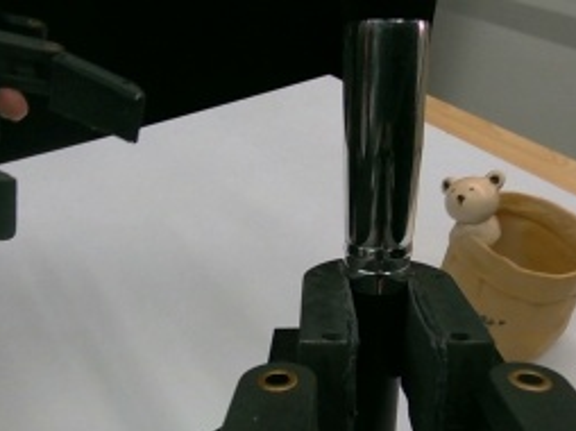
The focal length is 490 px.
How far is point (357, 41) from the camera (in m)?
0.083
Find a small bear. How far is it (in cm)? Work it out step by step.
Pixel: (470, 191)
Edge pixels: (473, 178), (473, 234)
Apparent size = 234 - 178 = 56 px
Real size: about 2.9 cm
Distance from the camera = focal length * real size / apparent size = 490 * 2.9 / 56 = 25.4 cm
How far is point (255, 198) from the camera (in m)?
0.421
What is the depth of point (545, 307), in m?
0.252
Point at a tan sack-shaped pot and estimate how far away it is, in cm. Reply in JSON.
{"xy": [522, 277], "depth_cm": 24.2}
